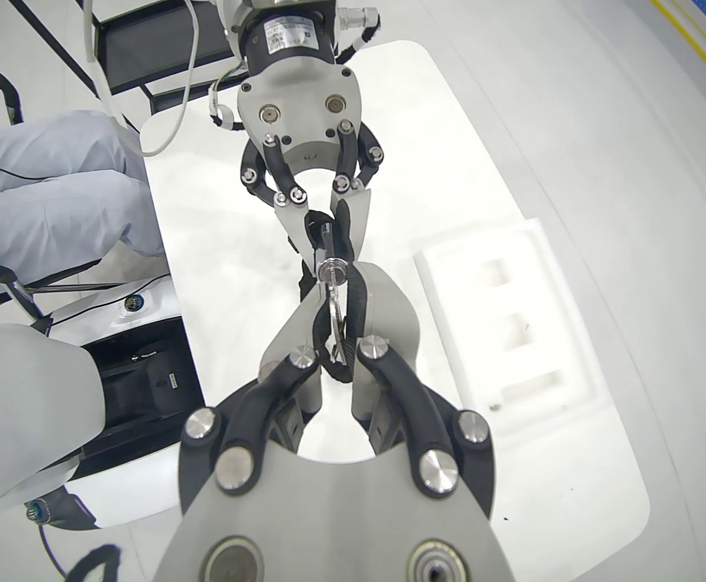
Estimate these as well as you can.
1. Tell me the distance from the camera to the keyhole at (332, 271). Measure in cm. Tell me briefly.
Roughly 15.4 cm.
2. Pixel (486, 334) and pixel (350, 187): which is further from the camera? Tell me briefly.
Pixel (486, 334), I'd say.
3. What depth does the camera see pixel (553, 185) at, in cm? Tell me briefly.
Close to 120.4 cm.
4. Any idea how far the keyhole at (332, 271) is from pixel (68, 314), in cm? Tell me briefly.
~87.0 cm
